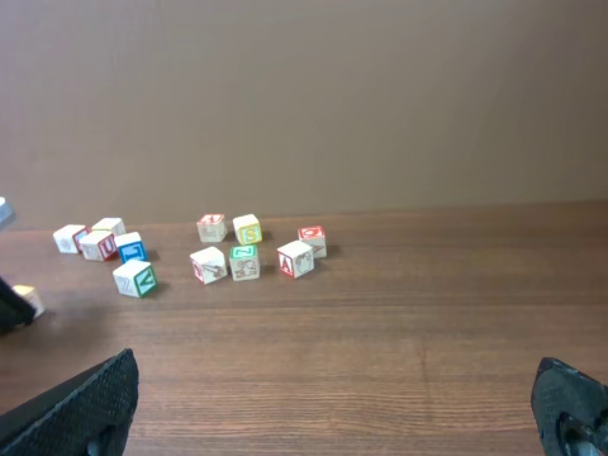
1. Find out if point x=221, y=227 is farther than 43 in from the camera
no
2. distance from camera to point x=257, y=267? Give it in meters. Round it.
approx. 0.48 m
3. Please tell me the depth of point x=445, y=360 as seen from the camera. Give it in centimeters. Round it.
approx. 34 cm
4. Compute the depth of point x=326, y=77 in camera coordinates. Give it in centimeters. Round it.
approx. 54 cm
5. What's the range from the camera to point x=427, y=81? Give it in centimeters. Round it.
approx. 53 cm
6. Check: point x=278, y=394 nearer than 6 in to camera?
no
